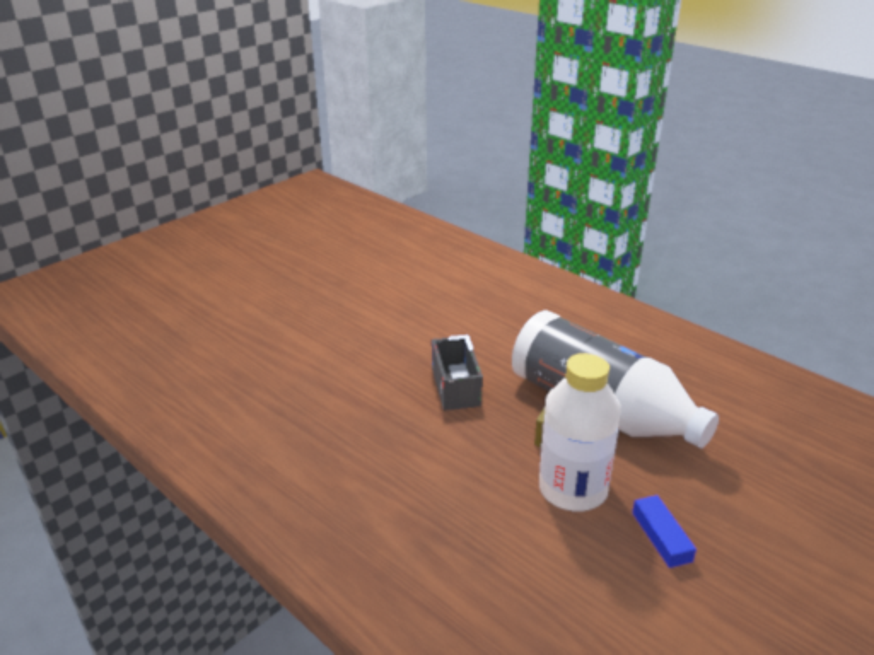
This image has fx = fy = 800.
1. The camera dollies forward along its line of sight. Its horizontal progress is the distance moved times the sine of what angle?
57 degrees
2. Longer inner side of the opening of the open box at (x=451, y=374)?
6.0 centimetres
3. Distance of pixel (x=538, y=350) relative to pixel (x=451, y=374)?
9.6 centimetres
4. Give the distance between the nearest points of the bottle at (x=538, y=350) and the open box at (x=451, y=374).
3.2 centimetres
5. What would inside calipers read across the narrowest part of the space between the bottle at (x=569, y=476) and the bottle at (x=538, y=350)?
3.6 centimetres
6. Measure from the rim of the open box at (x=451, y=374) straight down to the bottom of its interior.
3.1 centimetres
